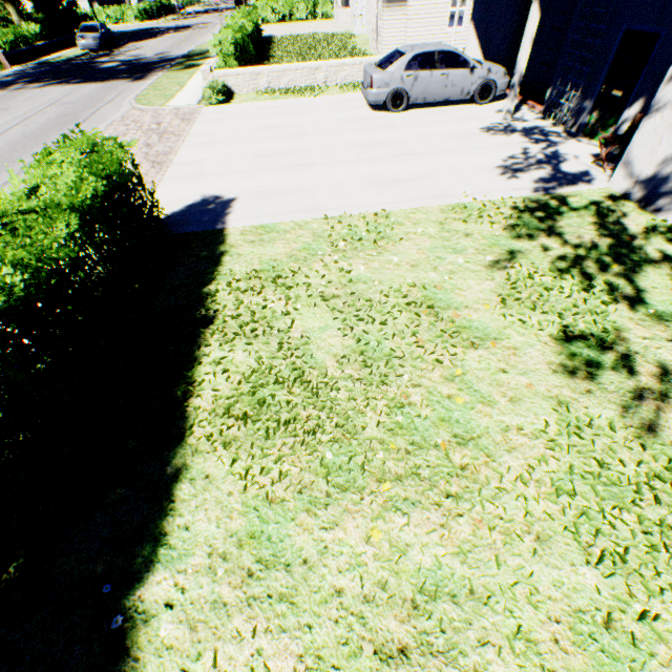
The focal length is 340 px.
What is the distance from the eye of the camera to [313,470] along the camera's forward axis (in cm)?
336

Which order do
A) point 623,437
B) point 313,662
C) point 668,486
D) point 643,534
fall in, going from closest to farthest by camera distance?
point 313,662 < point 643,534 < point 668,486 < point 623,437

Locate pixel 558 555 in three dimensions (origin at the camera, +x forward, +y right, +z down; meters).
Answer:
(2.78, 1.84, 1.82)

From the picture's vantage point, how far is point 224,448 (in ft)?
11.6

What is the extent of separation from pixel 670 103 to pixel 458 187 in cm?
353

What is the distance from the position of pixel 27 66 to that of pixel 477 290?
1395 inches

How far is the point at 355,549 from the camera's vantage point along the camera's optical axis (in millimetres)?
2885

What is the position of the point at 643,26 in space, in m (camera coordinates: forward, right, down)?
(7.21, 6.59, -6.64)

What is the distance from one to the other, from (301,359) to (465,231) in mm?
4077

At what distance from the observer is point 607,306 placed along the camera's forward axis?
4.67 m

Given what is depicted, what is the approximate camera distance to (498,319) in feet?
15.3

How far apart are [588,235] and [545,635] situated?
6.01 m

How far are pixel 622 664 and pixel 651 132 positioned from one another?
8020 mm

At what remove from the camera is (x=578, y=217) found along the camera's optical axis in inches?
250

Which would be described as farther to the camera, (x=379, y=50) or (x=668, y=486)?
(x=379, y=50)

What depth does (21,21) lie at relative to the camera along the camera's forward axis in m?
27.0

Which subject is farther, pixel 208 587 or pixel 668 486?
pixel 668 486

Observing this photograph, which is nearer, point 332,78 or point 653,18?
point 653,18

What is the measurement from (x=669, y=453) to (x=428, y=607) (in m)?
2.75

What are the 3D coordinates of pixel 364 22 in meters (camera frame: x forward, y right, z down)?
(26.25, 2.26, -24.49)

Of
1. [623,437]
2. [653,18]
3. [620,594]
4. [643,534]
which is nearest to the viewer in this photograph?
[620,594]

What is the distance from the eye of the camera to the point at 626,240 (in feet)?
18.9

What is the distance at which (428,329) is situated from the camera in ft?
15.1
